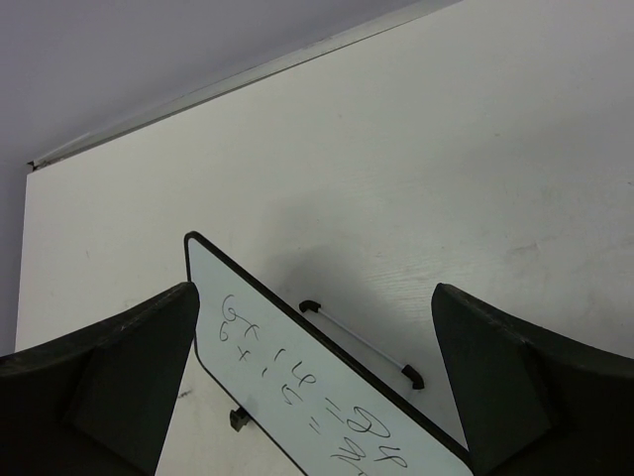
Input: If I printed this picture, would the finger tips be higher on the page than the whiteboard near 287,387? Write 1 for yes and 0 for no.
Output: 1.
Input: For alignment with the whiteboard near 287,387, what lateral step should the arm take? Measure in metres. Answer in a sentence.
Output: The side offset from the fingertips to the whiteboard near 287,387 works out to 0.02 m left.
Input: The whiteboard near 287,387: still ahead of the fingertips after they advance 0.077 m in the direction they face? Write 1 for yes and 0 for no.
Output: 0
